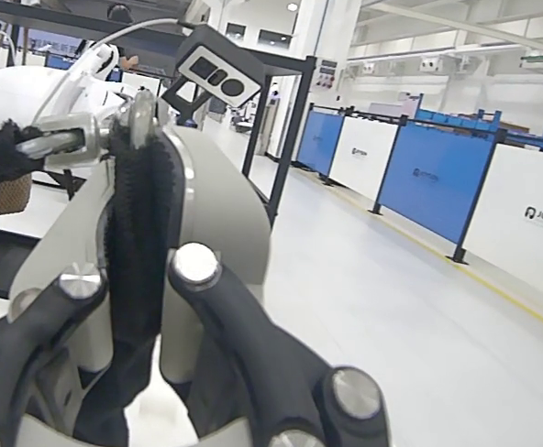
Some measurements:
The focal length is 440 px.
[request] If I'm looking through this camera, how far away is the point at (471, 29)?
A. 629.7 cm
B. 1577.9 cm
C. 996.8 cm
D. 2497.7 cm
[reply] A
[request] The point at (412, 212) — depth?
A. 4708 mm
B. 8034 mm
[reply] A
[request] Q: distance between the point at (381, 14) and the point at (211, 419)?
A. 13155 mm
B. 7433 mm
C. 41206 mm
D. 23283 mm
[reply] B
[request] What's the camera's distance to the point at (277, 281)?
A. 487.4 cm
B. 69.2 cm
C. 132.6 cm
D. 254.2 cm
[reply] D
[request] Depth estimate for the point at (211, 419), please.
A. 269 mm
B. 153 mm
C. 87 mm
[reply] C
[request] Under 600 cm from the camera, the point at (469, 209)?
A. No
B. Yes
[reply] B
